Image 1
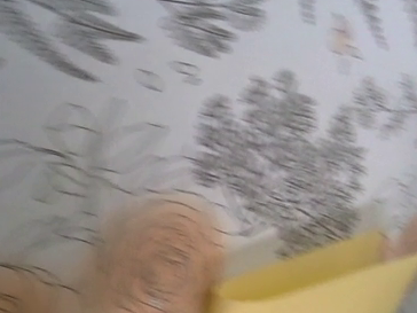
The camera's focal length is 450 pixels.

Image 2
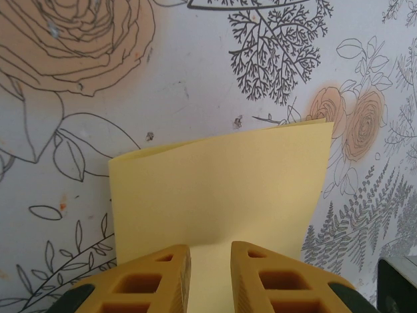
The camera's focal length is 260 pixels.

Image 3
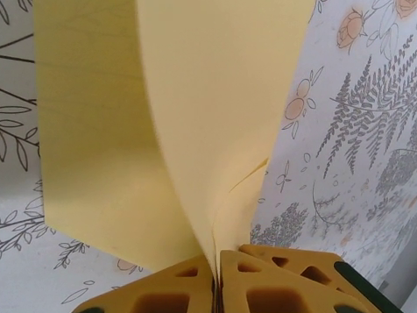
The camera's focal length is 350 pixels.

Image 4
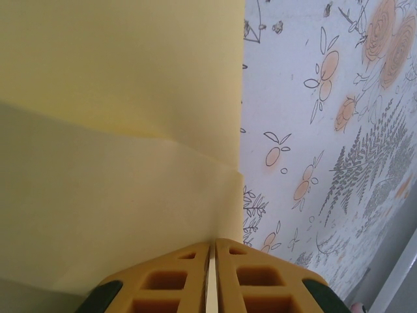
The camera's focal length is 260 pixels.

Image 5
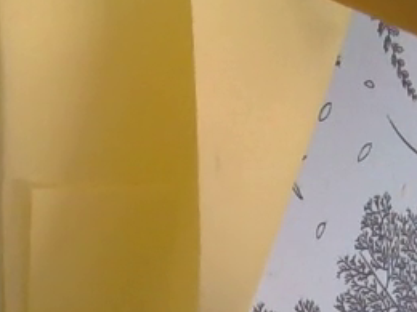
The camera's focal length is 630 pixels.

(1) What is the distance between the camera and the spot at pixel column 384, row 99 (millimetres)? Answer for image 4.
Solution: The spot at pixel column 384, row 99 sits about 163 mm away.
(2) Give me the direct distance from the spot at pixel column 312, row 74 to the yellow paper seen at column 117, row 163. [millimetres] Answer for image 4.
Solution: Best guess: 77 mm.
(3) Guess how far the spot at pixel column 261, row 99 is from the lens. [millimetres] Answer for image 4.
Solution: Approximately 80 mm.
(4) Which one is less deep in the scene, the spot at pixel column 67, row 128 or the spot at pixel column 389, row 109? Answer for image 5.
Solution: The spot at pixel column 67, row 128.
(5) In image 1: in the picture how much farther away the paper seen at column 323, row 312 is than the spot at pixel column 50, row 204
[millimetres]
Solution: Estimated 65 mm.
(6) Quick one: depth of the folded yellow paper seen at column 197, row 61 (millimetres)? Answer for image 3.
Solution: Its depth is about 102 mm.
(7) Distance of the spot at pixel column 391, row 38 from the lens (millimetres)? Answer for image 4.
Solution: It's roughly 130 mm from the lens.
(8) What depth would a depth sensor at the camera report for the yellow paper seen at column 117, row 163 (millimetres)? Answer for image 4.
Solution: Depth: 55 mm.
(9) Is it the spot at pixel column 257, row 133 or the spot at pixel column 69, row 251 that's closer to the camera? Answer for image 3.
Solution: The spot at pixel column 69, row 251 is closer.
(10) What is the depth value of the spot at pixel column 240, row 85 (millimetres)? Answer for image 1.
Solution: Looks like 119 mm.
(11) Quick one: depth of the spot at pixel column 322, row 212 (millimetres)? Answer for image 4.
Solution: It's 171 mm away.
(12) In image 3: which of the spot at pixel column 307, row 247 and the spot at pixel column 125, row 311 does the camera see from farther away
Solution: The spot at pixel column 307, row 247.
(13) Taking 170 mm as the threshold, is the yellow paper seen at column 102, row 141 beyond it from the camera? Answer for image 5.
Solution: No.
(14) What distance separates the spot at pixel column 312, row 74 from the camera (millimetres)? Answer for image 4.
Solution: The camera is 94 mm from the spot at pixel column 312, row 74.
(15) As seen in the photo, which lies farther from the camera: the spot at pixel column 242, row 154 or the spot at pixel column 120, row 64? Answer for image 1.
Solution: I think the spot at pixel column 242, row 154.
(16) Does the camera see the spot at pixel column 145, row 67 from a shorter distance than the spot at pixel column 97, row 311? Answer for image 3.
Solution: No.
